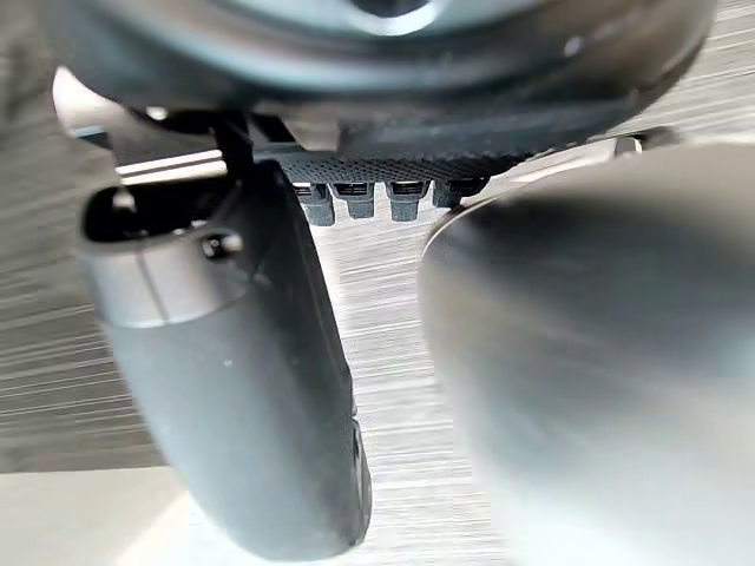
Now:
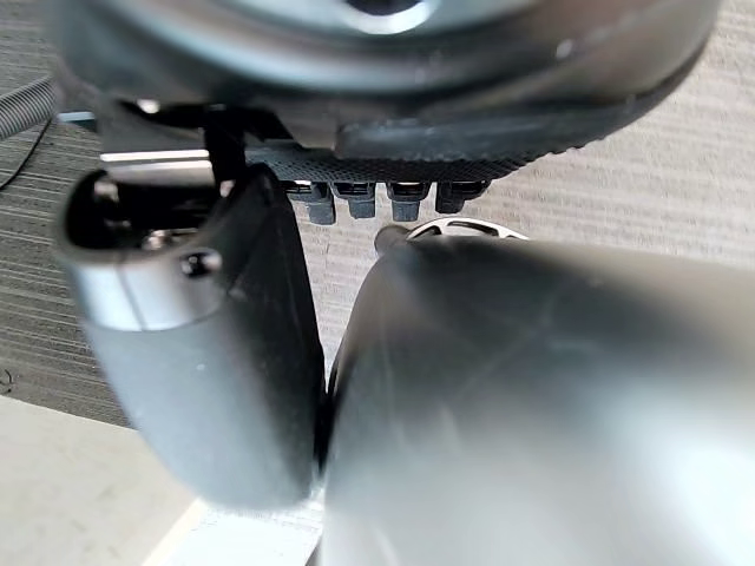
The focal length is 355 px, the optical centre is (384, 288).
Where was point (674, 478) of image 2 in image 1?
out of view
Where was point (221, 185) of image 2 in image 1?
on the gripper
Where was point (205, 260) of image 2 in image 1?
moved
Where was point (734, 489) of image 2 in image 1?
out of view
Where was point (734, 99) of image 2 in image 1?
out of view
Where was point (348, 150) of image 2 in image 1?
on the gripper
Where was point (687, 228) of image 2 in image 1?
hidden
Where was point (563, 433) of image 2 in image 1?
out of view
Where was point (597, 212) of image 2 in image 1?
hidden
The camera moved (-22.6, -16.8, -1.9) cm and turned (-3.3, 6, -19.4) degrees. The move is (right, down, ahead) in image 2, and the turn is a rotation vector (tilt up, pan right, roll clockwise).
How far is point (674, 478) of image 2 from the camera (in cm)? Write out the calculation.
Same point in image 1: out of view, so can't triangulate
Depth ≈ 4.0 cm
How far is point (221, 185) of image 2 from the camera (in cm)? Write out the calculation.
Same point in image 1: it moves with the camera, so can't triangulate
Depth ≈ 5.2 cm
